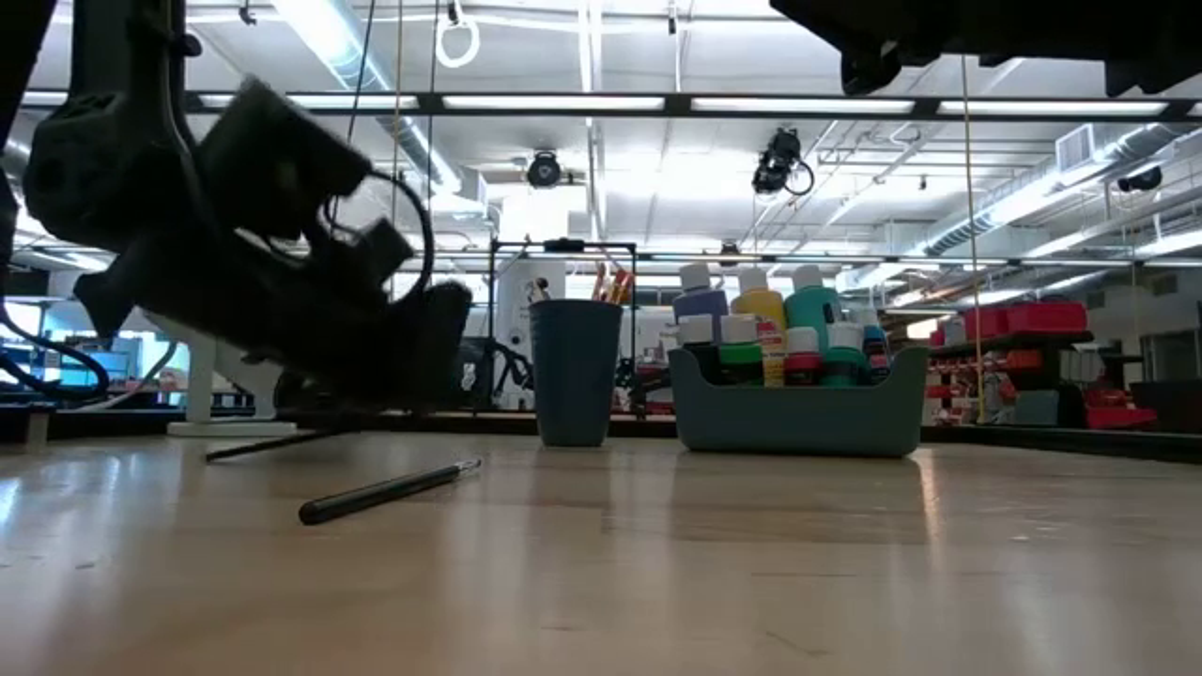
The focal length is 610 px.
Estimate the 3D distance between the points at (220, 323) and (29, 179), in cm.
11.7
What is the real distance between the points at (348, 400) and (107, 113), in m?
0.200
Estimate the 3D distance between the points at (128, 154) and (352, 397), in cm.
17.5
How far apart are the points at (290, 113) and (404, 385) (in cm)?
14.3
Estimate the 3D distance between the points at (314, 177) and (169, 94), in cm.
12.9
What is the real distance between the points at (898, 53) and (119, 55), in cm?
46.3
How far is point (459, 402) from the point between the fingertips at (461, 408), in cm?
0.9
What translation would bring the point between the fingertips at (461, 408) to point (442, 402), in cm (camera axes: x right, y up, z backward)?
-0.7, 0.7, 2.4
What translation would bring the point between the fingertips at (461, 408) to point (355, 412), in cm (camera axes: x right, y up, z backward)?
-5.7, 0.3, 4.7
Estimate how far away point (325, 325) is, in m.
0.344
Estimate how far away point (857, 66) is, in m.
0.387
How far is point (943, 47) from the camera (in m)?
0.349
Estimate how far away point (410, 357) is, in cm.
31.3
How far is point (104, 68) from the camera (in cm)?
32.9
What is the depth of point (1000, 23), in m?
0.333
